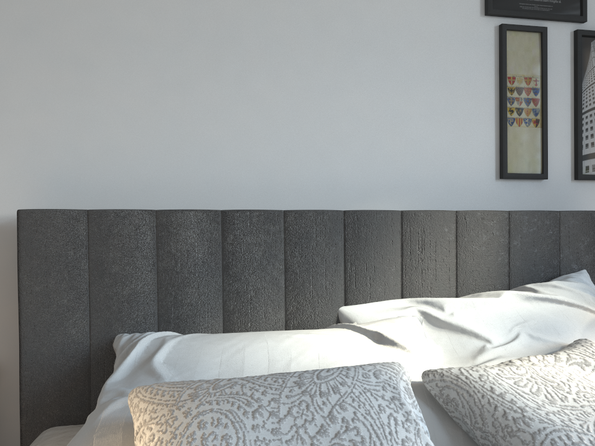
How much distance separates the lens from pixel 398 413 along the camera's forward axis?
839 mm

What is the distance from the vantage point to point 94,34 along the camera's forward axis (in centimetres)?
146

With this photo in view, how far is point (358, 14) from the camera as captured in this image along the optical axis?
1600 millimetres

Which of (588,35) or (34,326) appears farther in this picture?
(588,35)

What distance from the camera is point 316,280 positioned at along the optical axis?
1413 millimetres

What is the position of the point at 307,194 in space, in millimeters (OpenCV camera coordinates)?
(29, -117, 1575)

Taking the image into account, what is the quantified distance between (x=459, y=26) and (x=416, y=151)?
0.43 m

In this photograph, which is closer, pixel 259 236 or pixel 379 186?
pixel 259 236

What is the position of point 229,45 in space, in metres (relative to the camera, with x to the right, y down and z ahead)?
(-0.20, -0.56, 1.53)

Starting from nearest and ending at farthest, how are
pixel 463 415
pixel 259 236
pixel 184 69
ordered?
pixel 463 415, pixel 259 236, pixel 184 69

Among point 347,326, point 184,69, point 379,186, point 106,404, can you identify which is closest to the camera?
point 106,404

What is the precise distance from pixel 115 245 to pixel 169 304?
206mm

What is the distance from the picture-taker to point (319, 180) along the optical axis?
1583mm

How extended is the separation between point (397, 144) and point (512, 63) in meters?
0.48

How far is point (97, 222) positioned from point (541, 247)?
1.26 meters

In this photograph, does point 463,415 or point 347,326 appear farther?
point 347,326

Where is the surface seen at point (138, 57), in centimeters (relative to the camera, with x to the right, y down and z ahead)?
(-46, -50, 148)

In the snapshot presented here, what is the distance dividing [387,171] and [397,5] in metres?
0.52

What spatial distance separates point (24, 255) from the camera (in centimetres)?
128

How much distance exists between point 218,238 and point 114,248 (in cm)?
27

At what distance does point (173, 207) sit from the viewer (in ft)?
4.93

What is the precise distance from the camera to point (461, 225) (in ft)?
4.90

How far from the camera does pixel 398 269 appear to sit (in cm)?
146
